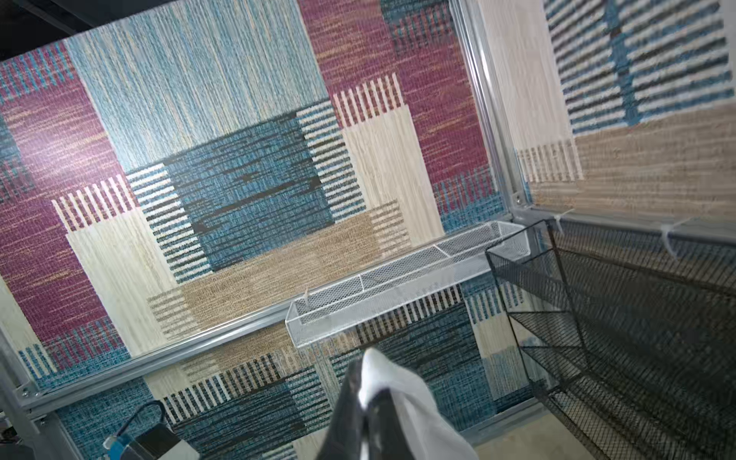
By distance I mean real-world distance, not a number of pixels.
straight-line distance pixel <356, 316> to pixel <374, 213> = 19.2 centimetres
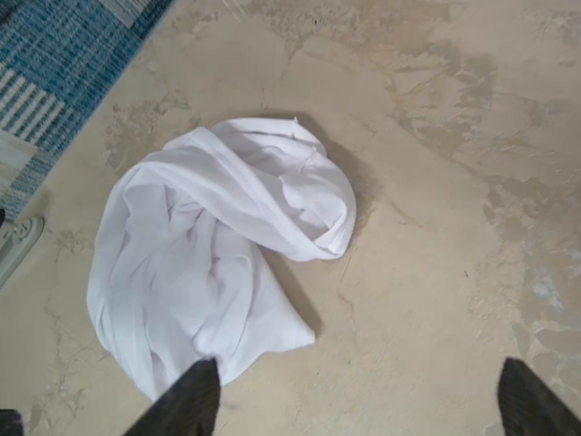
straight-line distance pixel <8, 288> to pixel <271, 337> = 36.1 centimetres
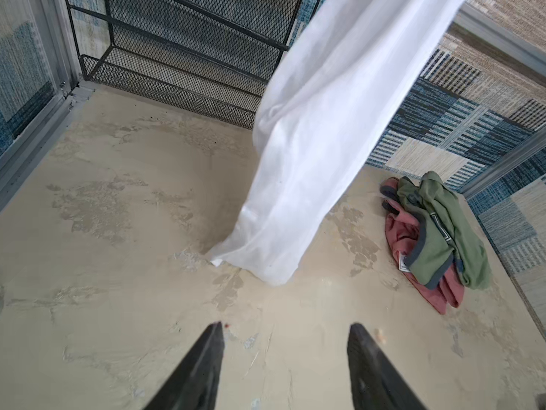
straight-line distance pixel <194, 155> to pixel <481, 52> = 67.1 centimetres
